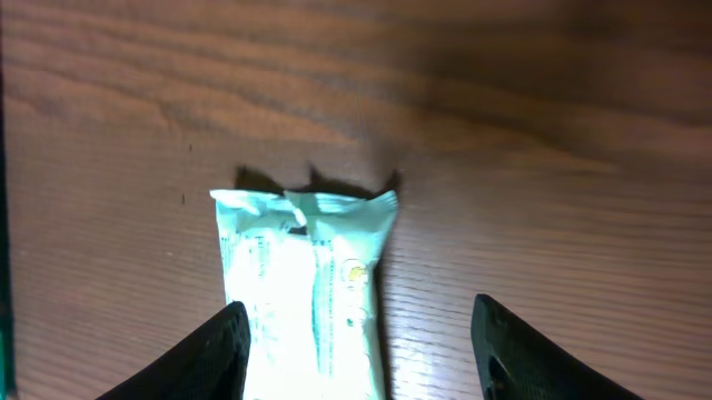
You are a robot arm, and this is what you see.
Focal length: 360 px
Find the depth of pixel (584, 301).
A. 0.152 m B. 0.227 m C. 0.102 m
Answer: A
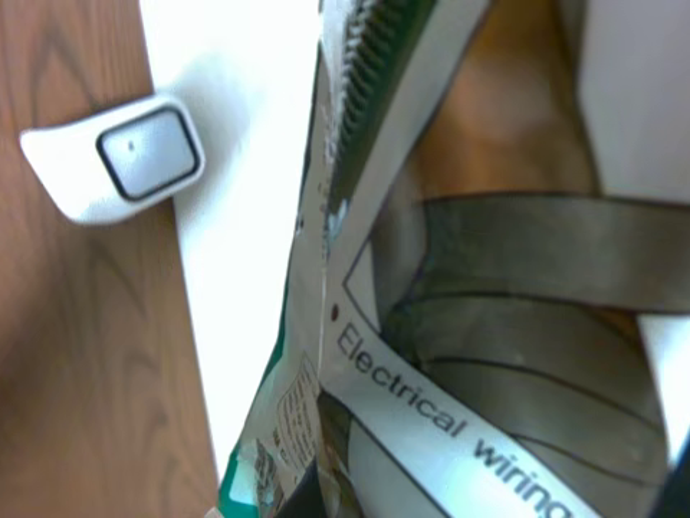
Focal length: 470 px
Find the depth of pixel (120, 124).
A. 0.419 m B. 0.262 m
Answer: A
